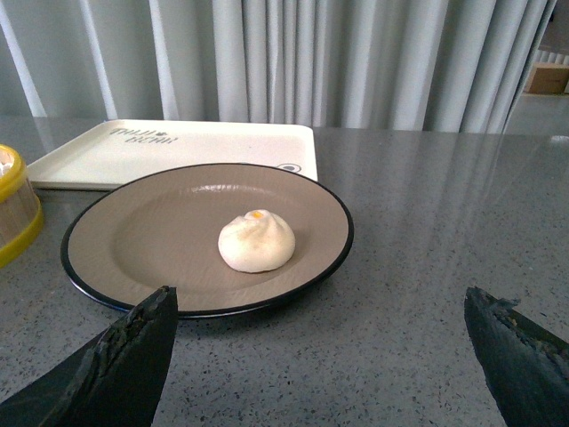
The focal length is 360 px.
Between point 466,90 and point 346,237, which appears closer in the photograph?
point 346,237

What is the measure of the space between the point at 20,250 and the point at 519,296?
44.0cm

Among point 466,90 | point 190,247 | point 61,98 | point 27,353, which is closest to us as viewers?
point 27,353

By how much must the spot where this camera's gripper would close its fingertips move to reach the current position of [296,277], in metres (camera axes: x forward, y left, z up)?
(0.133, 0.000, -0.017)

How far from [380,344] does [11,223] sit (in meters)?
0.329

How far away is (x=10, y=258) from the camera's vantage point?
1.030ft

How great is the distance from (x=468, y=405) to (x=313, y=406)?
0.091 metres

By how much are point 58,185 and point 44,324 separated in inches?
9.51

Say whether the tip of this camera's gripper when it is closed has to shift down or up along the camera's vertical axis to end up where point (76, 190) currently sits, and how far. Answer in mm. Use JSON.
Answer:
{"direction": "up", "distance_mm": 56}

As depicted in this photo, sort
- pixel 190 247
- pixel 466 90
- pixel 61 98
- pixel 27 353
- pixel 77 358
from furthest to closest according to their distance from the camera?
1. pixel 61 98
2. pixel 466 90
3. pixel 190 247
4. pixel 27 353
5. pixel 77 358

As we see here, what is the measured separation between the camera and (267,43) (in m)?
0.624

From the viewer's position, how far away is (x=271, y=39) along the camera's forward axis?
0.617 m

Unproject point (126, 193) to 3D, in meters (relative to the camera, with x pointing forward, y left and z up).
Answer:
(0.328, 0.147, 0.023)

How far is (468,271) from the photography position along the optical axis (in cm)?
31.5

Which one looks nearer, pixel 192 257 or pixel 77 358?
pixel 77 358

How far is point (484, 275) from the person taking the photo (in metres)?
0.310

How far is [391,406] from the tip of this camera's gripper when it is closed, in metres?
0.145

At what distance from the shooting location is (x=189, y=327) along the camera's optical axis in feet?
0.825

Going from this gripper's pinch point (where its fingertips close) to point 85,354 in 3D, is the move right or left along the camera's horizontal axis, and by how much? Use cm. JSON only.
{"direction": "left", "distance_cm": 4.7}

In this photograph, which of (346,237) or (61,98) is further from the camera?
(61,98)

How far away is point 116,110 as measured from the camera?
692mm

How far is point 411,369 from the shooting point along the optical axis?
22.4cm

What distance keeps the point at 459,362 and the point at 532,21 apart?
61.5cm

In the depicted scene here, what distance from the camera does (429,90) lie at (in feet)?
2.221

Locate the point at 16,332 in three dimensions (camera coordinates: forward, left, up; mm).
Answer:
(246, 188, -80)

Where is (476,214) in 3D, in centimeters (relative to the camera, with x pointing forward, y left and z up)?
(40.5, -22.0, 0.3)

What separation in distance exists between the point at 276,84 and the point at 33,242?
0.478 meters
